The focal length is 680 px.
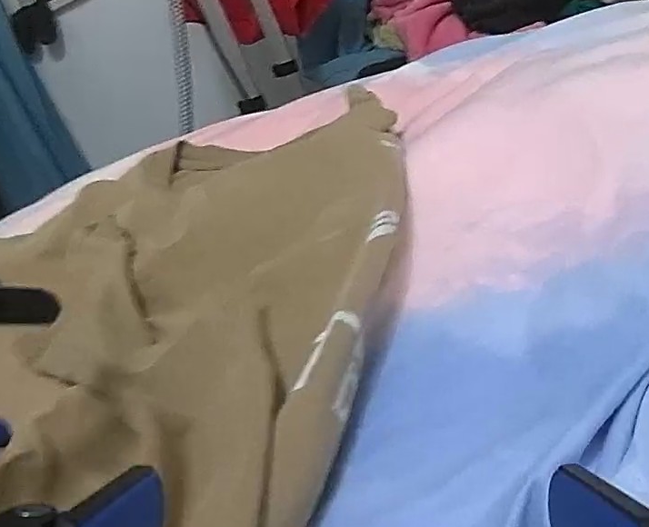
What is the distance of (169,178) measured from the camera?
563 mm

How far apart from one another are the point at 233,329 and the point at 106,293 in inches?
4.57

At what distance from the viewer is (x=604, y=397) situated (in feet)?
0.73

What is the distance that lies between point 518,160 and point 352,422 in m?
0.19

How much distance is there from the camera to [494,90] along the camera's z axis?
0.45 meters

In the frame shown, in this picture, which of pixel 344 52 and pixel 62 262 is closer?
pixel 62 262

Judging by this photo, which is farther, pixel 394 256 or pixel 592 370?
pixel 394 256

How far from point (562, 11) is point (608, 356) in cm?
97.0

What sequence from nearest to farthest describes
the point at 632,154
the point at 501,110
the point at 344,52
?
1. the point at 632,154
2. the point at 501,110
3. the point at 344,52

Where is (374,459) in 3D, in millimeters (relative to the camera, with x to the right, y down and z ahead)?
(19, 78, 262)

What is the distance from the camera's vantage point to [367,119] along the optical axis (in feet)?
1.47

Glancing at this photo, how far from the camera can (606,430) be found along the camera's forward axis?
0.722 feet

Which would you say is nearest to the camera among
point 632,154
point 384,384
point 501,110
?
point 384,384

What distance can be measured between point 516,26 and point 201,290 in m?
0.92

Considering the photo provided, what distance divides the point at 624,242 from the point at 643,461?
13.0 centimetres

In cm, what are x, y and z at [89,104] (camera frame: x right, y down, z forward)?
(-62.6, -42.9, 170.1)

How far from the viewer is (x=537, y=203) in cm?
34.9

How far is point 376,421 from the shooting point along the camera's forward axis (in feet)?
0.91

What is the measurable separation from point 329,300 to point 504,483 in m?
0.14

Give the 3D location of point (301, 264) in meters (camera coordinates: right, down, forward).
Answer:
(-0.012, 0.001, 0.361)

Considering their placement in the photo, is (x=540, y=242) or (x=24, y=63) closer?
(x=540, y=242)

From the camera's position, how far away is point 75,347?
379mm

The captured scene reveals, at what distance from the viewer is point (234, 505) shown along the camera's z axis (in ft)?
0.77
